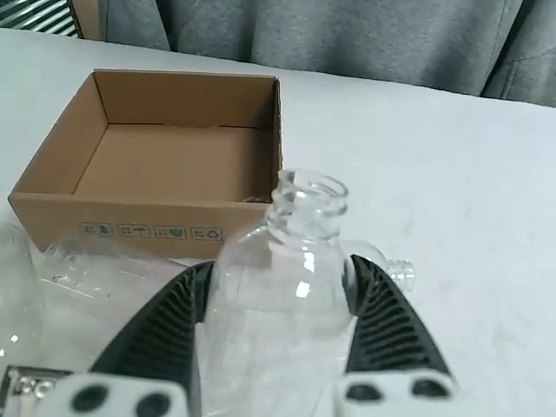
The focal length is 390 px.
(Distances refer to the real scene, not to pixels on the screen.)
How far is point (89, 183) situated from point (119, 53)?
22.0cm

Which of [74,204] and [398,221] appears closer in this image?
[74,204]

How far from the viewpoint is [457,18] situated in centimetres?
39.1

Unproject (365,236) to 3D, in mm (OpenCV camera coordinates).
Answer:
(57, 20, 285)

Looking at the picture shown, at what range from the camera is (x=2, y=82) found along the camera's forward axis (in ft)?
1.319

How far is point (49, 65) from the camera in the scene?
0.428 meters

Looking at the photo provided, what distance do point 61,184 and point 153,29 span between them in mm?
267

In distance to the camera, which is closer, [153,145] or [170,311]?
[170,311]

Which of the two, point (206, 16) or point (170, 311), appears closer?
point (170, 311)

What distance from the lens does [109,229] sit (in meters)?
0.239

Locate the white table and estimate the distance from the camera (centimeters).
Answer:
[451, 175], 33.8 centimeters

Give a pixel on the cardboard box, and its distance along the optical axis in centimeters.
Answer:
[165,147], 33.8 centimeters

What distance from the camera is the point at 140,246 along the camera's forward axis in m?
0.250

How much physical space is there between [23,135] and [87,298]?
193 millimetres

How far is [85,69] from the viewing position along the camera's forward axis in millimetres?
424

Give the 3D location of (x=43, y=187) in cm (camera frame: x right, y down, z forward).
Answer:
(-15.9, -1.4, 25.6)

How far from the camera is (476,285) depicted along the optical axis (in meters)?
0.262

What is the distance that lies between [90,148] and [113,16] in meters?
0.231

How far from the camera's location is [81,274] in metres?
0.248
